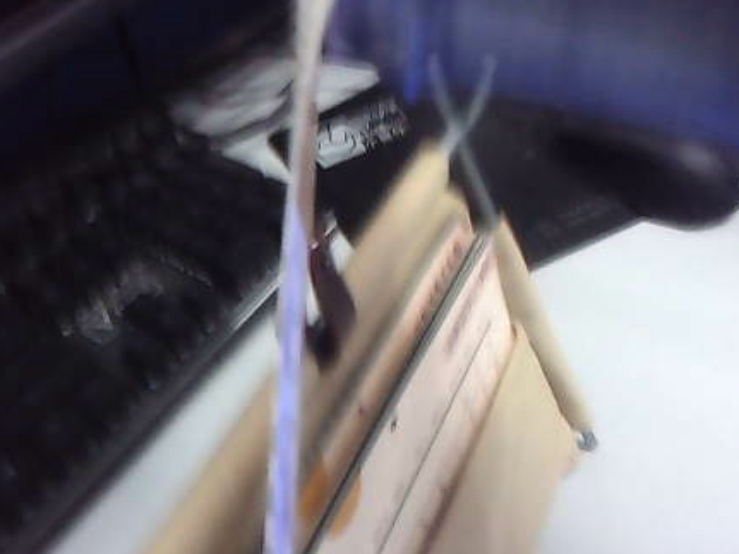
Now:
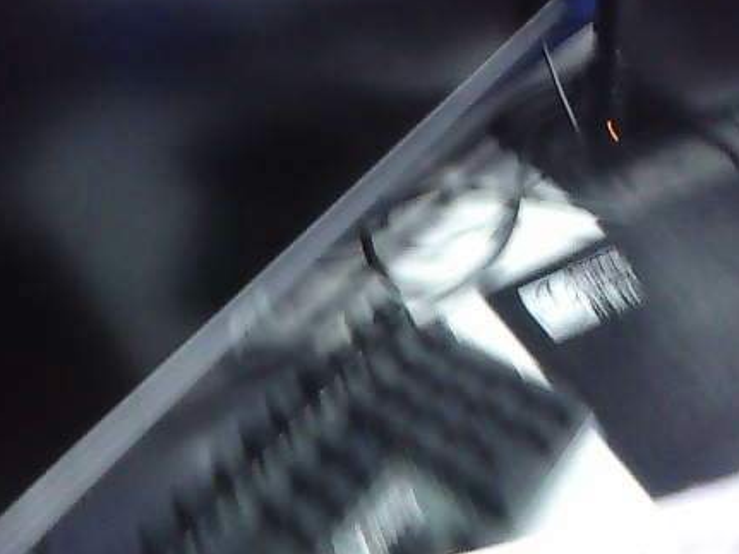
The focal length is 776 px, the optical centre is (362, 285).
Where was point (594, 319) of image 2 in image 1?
[360, 149]
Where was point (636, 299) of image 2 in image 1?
[401, 132]
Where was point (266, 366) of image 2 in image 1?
[30, 179]
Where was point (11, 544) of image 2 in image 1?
out of view
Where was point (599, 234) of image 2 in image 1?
[376, 80]
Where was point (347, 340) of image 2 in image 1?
[109, 157]
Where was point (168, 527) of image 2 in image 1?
out of view
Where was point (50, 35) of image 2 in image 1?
out of view
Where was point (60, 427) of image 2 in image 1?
out of view
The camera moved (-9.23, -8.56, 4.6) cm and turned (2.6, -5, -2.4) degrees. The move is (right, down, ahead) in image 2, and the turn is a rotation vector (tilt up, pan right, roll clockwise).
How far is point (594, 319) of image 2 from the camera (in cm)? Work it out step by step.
Same point in image 1: (360, 149)
Lens distortion: small
Corrected for the turn = (360, 149) rotated by (-2.6, 5, 2.4) degrees = (433, 186)
Parallax in x = 433 - 594 = -161 px
Pixels from centre = 433 - 362 = 71 px
Depth = (focal length * move right - pixels from centre * move ahead) / parallax = (776 * (-9.23) - 71 * 4.6) / (-161) = (-7162.48 - 326.6) / (-161) = -7489.08 / (-161) = 46.5 cm
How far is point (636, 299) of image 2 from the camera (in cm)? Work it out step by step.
Same point in image 1: (401, 132)
Lens distortion: small
Corrected for the turn = (401, 132) rotated by (-2.6, 5, 2.4) degrees = (474, 170)
Parallax in x = 474 - 636 = -162 px
Pixels from centre = 474 - 362 = 112 px
Depth = (focal length * move right - pixels from centre * move ahead) / parallax = (776 * (-9.23) - 112 * 4.6) / (-162) = (-7162.48 - 515.2) / (-162) = -7677.68 / (-162) = 47.4 cm
